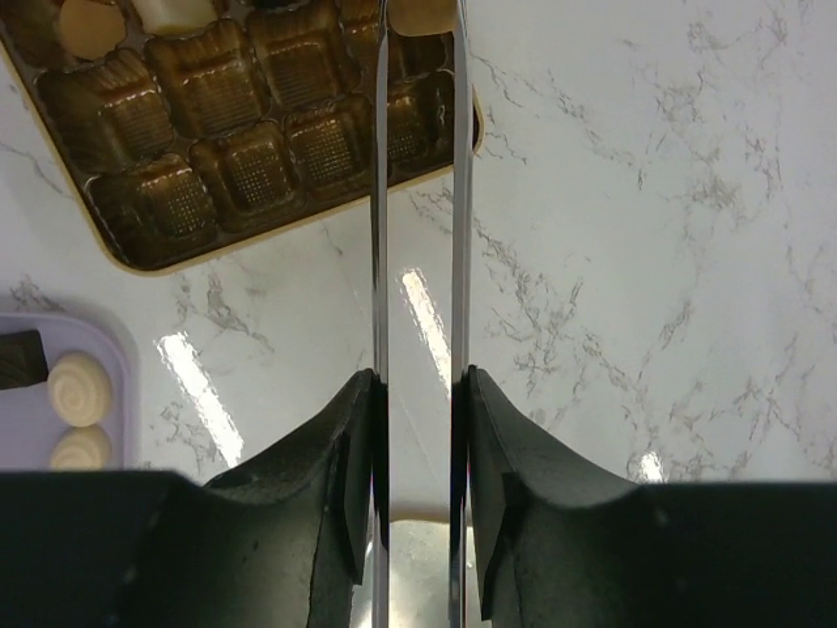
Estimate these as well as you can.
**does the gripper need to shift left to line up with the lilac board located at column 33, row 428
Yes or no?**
yes

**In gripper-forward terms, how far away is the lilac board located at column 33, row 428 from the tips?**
about 43 millimeters

